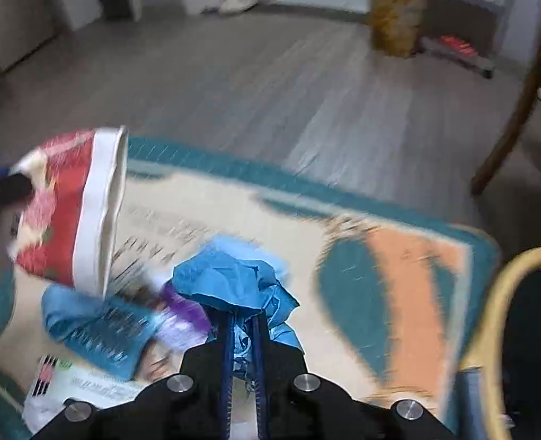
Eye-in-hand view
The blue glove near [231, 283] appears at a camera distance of 118 millimetres.
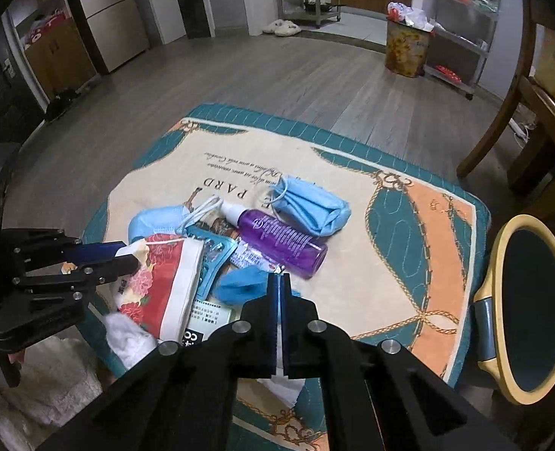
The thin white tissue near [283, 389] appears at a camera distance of 155 millimetres.
